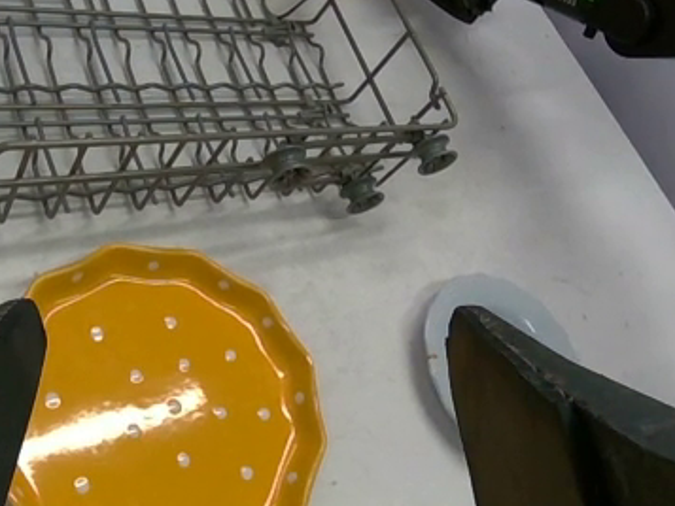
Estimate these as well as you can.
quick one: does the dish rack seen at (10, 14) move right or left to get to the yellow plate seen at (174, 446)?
Right

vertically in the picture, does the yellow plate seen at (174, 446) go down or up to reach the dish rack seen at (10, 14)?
Up

